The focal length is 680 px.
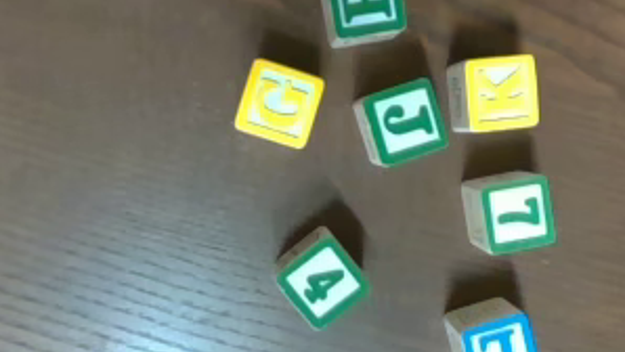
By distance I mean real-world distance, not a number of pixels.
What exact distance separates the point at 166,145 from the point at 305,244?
76 millimetres

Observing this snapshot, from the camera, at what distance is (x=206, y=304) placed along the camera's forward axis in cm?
31.1

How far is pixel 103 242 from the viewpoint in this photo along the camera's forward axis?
0.307 m

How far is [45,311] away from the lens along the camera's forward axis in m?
0.307

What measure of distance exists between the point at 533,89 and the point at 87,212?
7.92 inches

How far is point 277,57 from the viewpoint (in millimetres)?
306

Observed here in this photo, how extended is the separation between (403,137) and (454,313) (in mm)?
91

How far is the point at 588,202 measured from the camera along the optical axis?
0.320 meters

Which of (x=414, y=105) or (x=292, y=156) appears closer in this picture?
(x=414, y=105)

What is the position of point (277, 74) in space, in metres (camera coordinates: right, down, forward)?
(-0.014, -0.041, 0.276)

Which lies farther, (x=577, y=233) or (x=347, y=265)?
(x=577, y=233)

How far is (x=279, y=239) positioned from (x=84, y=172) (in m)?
0.091

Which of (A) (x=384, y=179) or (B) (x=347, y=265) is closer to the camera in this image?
(B) (x=347, y=265)

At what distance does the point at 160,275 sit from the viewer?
0.309 meters

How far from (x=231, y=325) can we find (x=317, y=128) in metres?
0.098

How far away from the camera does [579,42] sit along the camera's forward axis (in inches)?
12.38

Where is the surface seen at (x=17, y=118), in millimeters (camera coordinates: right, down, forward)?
(-128, -25, 301)

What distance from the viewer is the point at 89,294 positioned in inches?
12.11

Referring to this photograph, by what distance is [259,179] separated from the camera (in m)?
0.309

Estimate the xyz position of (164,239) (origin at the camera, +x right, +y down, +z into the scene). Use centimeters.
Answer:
(-6.6, 2.9, 30.8)

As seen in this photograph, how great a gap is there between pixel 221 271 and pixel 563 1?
7.90 inches
